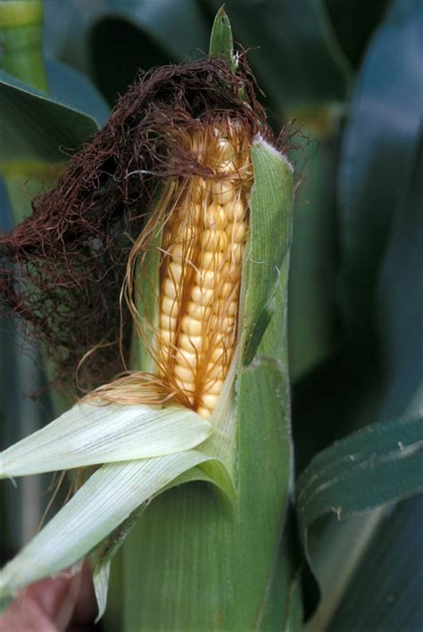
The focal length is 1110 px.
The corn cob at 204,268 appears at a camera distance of 17.7 inches.
